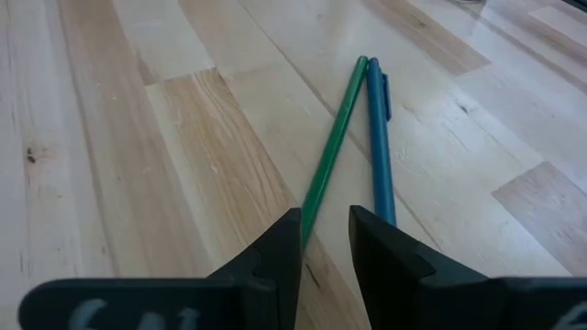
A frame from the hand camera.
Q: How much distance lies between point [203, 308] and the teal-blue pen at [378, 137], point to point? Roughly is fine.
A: 14 cm.
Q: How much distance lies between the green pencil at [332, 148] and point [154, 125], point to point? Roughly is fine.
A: 9 cm.
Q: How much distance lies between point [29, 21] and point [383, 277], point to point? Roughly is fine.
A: 27 cm.
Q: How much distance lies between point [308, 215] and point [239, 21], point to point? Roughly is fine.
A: 16 cm.
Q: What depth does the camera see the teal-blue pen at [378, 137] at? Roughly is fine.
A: 16 cm.
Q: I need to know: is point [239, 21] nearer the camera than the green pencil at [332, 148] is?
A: No.
